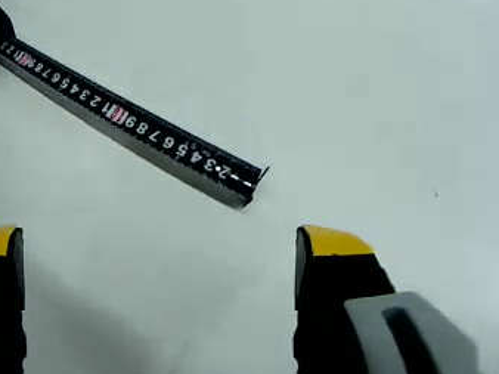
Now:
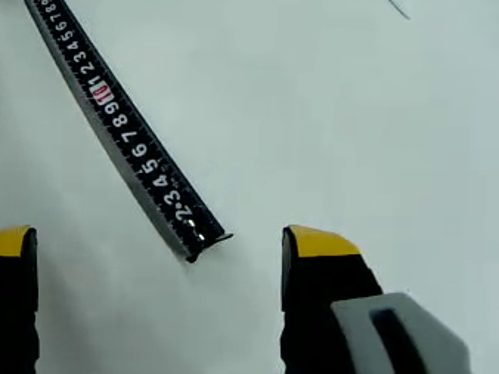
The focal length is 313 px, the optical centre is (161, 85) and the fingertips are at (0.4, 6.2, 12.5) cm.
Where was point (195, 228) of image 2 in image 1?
[239, 178]
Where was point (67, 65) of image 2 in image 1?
[78, 105]
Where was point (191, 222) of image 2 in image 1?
[233, 176]
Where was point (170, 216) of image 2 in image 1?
[216, 178]
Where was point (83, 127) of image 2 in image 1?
[113, 147]
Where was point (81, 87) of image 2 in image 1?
[99, 117]
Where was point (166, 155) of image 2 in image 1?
[190, 136]
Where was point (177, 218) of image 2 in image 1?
[222, 177]
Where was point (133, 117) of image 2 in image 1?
[151, 120]
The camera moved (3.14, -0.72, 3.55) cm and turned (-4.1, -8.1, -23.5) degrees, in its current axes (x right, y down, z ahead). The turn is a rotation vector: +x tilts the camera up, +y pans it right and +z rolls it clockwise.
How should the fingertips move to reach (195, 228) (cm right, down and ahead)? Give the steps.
In image 1: (239, 178)
Lens distortion: large, but it mostly cancels out here
With the camera's turn undone = (239, 178) rotated by (4.1, 8.1, 23.5) degrees = (244, 190)
Parallax in x = 244 − 195 = 49 px
Pixels from centre = 244 − 161 = 83 px
Depth = (focal length × move right − pixels from centre × move ahead) ÷ parallax = (313 × 3.14 − 83 × 3.55) ÷ 49 = (982.82 − 294.65) ÷ 49 = 688.17 ÷ 49 = 14.0 cm
Right of the camera ≈ 1.7 cm
Down from the camera ≈ 6.9 cm
Offset = (right, down, depth) − fingertips = (1.7, 6.9, 14.0) − (0.4, 6.2, 12.5) = (1.3, 0.7, 1.5) cm
Between the fingers? maybe
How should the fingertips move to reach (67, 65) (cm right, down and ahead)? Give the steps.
In image 1: (78, 105)
Lens distortion: small
With the camera's turn undone = (78, 105) rotated by (4.1, 8.1, 23.5) degrees = (126, 58)
Parallax in x = 126 − 67 = 59 px
Pixels from centre = 126 − 161 = -35 px
Depth = (focal length × move right − pixels from centre × move ahead) ÷ parallax = (313 × 3.14 − (-35) × 3.55) ÷ 59 = (982.82 − (-124.25)) ÷ 59 = 1107.07 ÷ 59 = 18.8 cm
Right of the camera ≈ -5.9 cm
Down from the camera ≈ -1.2 cm
Offset = (right, down, depth) − fingertips = (-5.9, -1.2, 18.8) − (0.4, 6.2, 12.5) = (-6.3, -7.4, 6.3) cm
Between the fingers? no
